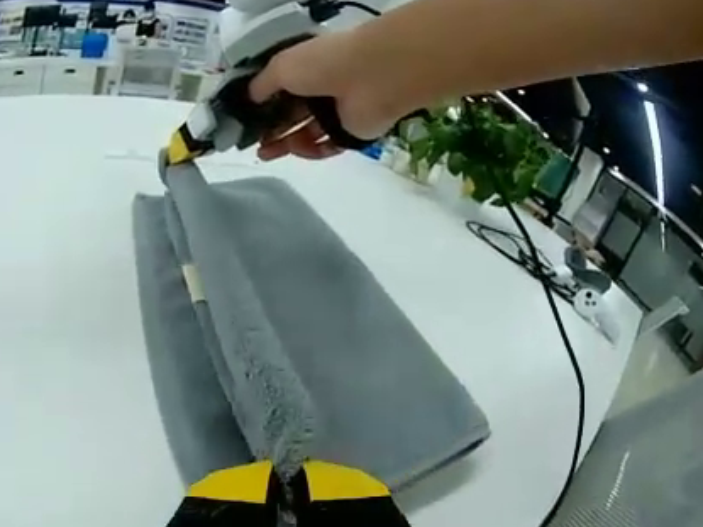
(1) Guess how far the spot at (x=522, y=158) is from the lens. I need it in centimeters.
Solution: About 76.2cm.
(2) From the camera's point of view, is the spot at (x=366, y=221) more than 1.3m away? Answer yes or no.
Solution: no
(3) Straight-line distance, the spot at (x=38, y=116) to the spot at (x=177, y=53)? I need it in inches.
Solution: 87.3in or so.
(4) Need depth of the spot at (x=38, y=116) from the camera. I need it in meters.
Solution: The camera is 0.472m from the spot at (x=38, y=116).
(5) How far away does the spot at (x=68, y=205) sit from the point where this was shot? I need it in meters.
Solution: I'd say 0.265m.
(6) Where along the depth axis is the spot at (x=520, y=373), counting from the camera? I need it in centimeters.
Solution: Close to 33.1cm.
